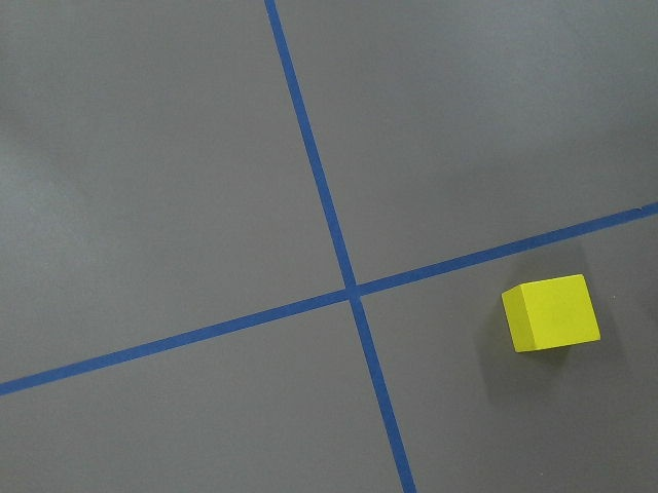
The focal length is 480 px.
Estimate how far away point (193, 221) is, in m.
0.44
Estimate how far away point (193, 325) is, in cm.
41.7
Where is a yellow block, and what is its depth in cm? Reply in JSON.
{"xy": [549, 312], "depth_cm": 36.2}
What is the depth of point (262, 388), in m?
0.40
